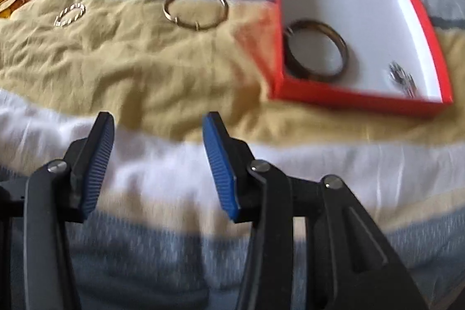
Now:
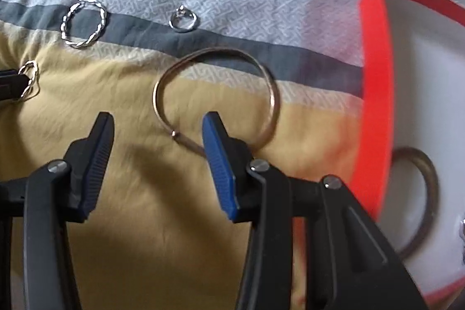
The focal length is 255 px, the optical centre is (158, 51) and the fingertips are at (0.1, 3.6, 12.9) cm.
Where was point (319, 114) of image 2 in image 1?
[249, 8]
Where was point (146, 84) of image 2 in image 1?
[158, 5]
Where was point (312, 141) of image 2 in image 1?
[247, 18]
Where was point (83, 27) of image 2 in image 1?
out of view
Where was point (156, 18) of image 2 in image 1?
out of view
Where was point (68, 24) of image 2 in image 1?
out of view
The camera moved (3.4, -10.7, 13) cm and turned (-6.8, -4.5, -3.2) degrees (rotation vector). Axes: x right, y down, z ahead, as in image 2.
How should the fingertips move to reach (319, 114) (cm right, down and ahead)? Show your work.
Same point in image 1: (249, 8)
Lens distortion: too large to triangulate
Depth ≈ 12.0 cm
Right of the camera ≈ 9.1 cm
Down from the camera ≈ 3.5 cm
Offset = (right, down, depth) - fingertips = (9.1, 3.5, 12.0) - (0.1, 3.6, 12.9) = (9.0, -0.1, -0.9) cm
Between the fingers? no
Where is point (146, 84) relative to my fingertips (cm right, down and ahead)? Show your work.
Same point in image 1: (158, 5)
Lens distortion: small
Corrected for the turn = (158, 5) rotated by (6.8, 4.5, 3.2) degrees = (182, -27)
Parallax in y = -27 - 84 = -111 px
Pixels from centre = -27 - 51 = -78 px
Depth = (focal length * move down - pixels from centre * move ahead) / parallax = (255 * (-10.7) - (-78) * 13) / (-111) = (-2728.5 - (-1014)) / (-111) = -1714.5 / (-111) = 15.4 cm
Right of the camera = (x - centre x) * depth / focal length = (146 - 158) * 15.4 / 255 = -0.7 cm
Down from the camera = (y - centre y) * depth / focal length = (84 - 51) * 15.4 / 255 = 2.0 cm
Offset = (right, down, depth) - fingertips = (-0.7, 2.0, 15.4) - (0.1, 3.6, 12.9) = (-0.8, -1.6, 2.5) cm
Between the fingers? no
